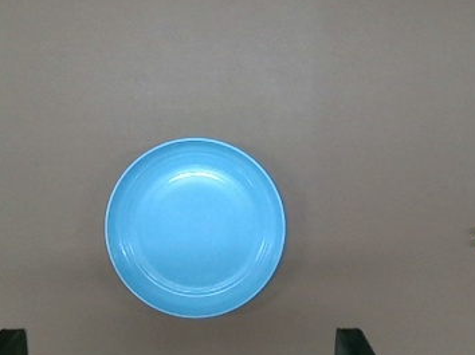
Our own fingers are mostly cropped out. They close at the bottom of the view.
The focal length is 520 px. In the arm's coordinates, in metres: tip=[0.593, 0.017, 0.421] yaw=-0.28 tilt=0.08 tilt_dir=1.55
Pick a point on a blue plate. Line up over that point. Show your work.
Blue plate: at (195, 229)
Spot straight below the gripper: (215, 193)
Gap right in the image ~ -0.025 m
Gap up in the image ~ -0.040 m
Image right, in the arm's axes = (cos(yaw), sin(yaw)) = (cos(-0.28), sin(-0.28)) = (0.961, -0.276)
Image up, in the arm's axes = (-sin(yaw), cos(yaw)) = (0.276, 0.961)
Move = gap right * image right + gap up * image up = -0.025 * (0.961, -0.276) + (-0.040) * (0.276, 0.961) = (-0.035, -0.032) m
New position = tip + move = (0.593, 0.017) + (-0.035, -0.032) = (0.558, -0.015) m
Length of the move = sqrt((-0.035)**2 + (-0.032)**2) = 0.047 m
Lined up already (within 0.02 m)? 0.047 >= 0.02, so no
